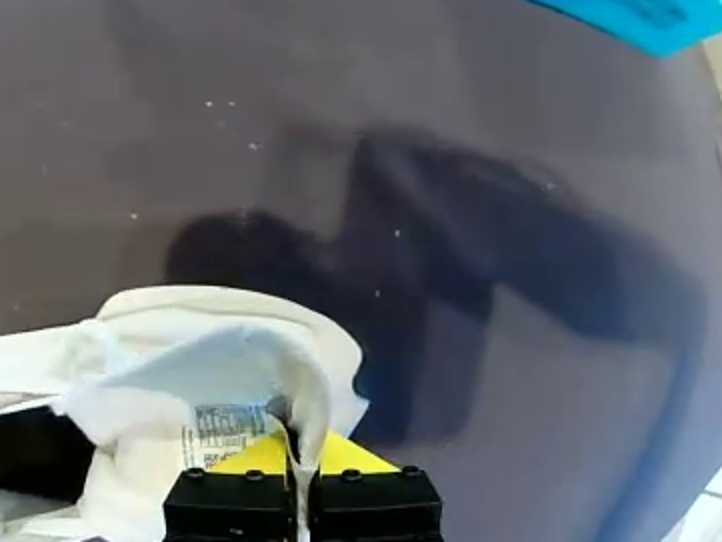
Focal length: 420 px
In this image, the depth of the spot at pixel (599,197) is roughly 30.3 centimeters.
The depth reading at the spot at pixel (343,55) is 22.3 centimeters.
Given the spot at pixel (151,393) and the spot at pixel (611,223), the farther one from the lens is the spot at pixel (611,223).
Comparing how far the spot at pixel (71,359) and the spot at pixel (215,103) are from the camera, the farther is the spot at pixel (215,103).
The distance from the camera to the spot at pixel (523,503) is 26.8 centimeters.
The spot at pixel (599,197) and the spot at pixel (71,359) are 36.1 centimeters apart.
